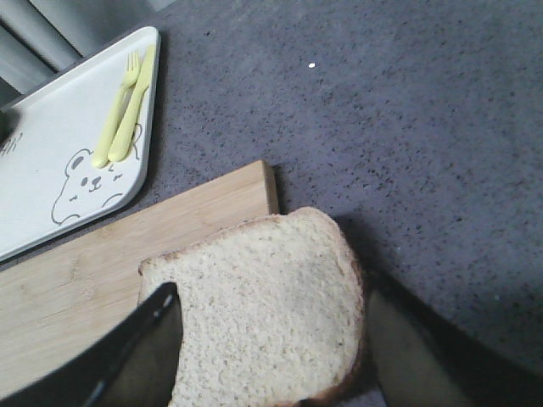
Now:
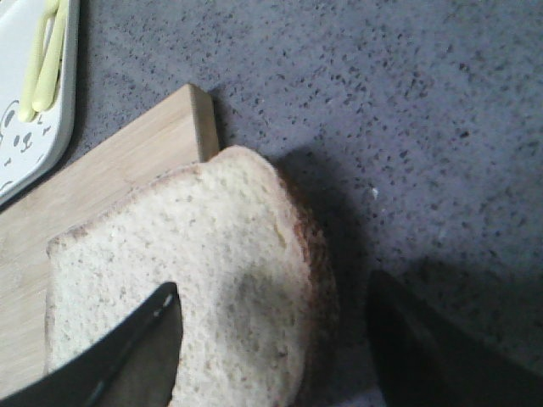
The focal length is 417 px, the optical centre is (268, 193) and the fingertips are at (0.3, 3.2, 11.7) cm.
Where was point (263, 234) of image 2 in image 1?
[328, 266]
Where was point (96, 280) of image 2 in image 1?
[187, 291]
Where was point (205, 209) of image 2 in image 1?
[283, 247]
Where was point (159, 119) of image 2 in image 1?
[235, 182]
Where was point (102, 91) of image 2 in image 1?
[174, 154]
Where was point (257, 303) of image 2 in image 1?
[323, 310]
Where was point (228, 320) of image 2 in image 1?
[300, 321]
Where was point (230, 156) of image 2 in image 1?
[304, 213]
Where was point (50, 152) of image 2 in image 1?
[128, 193]
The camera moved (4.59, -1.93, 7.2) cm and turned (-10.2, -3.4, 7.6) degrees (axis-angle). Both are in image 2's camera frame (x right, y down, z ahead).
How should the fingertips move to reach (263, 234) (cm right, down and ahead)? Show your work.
Same point in image 1: (328, 266)
Lens distortion: small
Without the rotation = (328, 266) rotated by (10.2, 3.4, -7.6) degrees = (357, 181)
Parallax in x = 357 - 263 = 94 px
Pixels from centre = 357 - 268 = 89 px
Depth = (focal length · move right - pixels from centre · move ahead) / parallax = (417 · 4.59 - 89 · 7.2) / 94 = (1914.03 - 640.8) / 94 = 1273.23 / 94 = 13.5 cm
Right of the camera = (x - centre x) · depth / focal length = (263 - 268) · 13.5 / 417 = -0.2 cm
Down from the camera = (y - centre y) · depth / focal length = (234 - 193) · 13.5 / 417 = 1.3 cm
Offset = (right, down, depth) - fingertips = (-0.2, 1.3, 13.5) - (0.3, 3.2, 11.7) = (-0.5, -1.9, 1.8) cm
Would the fingertips close on that exact spot? no
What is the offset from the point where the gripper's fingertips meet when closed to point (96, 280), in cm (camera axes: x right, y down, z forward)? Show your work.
Same point in image 1: (187, 291)
Lens distortion: small
Without the rotation = (187, 291) rotated by (10.2, 3.4, -7.6) degrees = (223, 223)
Parallax in x = 223 - 96 = 127 px
Pixels from centre = 223 - 268 = -45 px
Depth = (focal length · move right - pixels from centre · move ahead) / parallax = (417 · 4.59 - (-45) · 7.2) / 127 = (1914.03 - (-324)) / 127 = 2238.03 / 127 = 17.6 cm
Right of the camera = (x - centre x) · depth / focal length = (96 - 268) · 17.6 / 417 = -7.3 cm
Down from the camera = (y - centre y) · depth / focal length = (280 - 193) · 17.6 / 417 = 3.7 cm
Offset = (right, down, depth) - fingertips = (-7.3, 3.7, 17.6) - (0.3, 3.2, 11.7) = (-7.6, 0.5, 5.9) cm
Would the fingertips close on that exact spot? no
